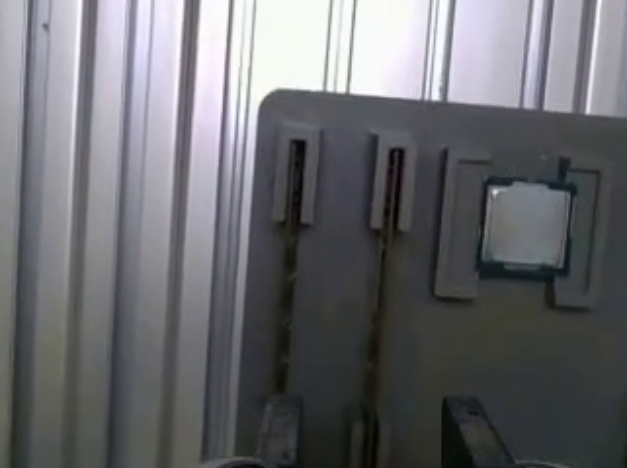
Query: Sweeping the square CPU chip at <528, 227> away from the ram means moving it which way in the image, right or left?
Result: Right
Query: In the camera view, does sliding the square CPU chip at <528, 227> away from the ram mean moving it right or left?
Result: Right
